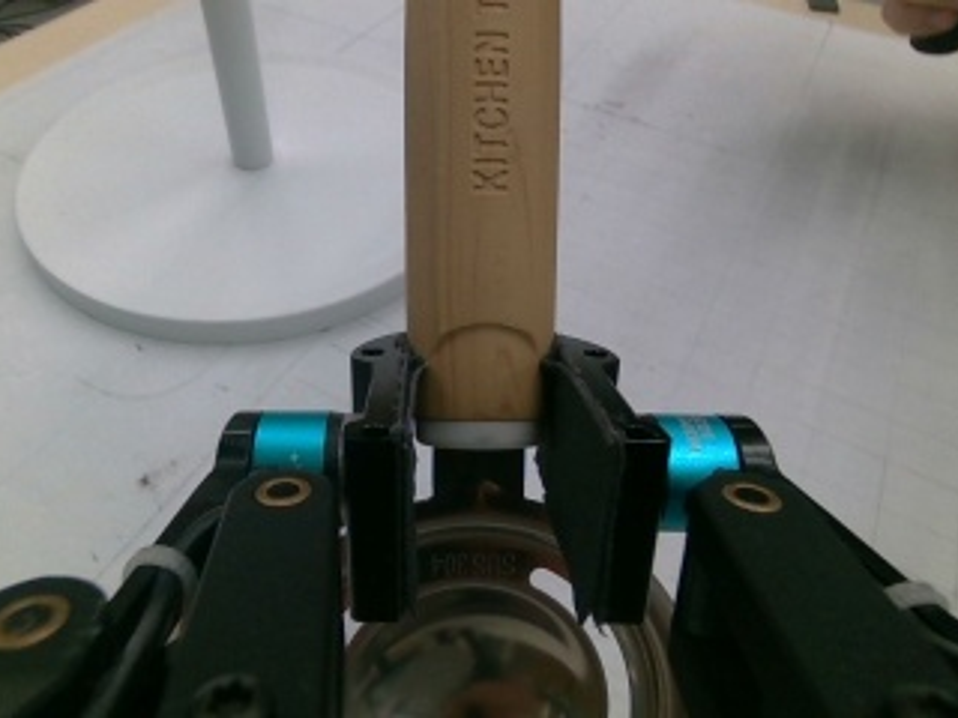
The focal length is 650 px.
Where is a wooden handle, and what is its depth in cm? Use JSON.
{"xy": [483, 43], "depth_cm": 8.3}
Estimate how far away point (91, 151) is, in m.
0.303
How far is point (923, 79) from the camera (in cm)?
39.4
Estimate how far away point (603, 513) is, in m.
0.069
